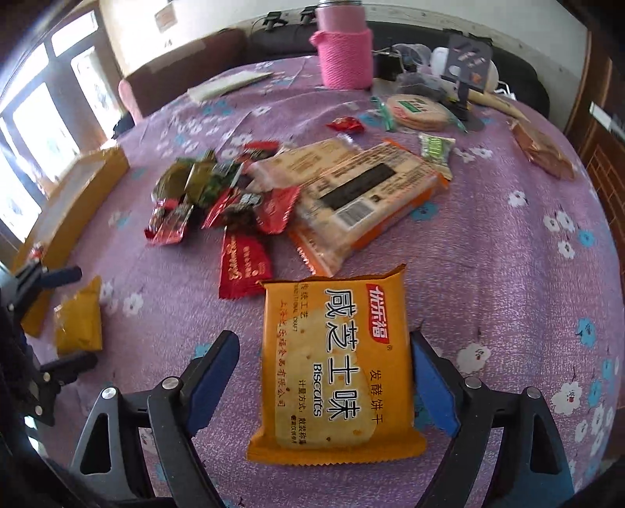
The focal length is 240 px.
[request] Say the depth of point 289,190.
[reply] approximately 14.6 cm
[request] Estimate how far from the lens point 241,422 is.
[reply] approximately 10.4 cm
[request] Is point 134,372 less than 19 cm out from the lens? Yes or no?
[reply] yes
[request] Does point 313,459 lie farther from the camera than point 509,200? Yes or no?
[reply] no
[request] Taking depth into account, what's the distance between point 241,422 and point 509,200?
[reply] approximately 24.5 cm
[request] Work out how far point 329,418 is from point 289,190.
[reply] approximately 12.8 cm
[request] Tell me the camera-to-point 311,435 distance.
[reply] approximately 8.0 cm
